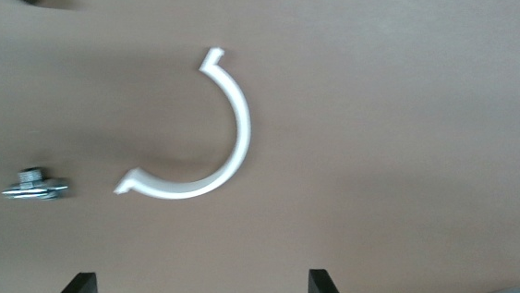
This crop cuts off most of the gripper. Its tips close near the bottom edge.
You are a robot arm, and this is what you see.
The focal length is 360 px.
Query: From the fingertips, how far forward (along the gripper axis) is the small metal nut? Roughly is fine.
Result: 25 cm
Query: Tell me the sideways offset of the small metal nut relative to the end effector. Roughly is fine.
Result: left 21 cm
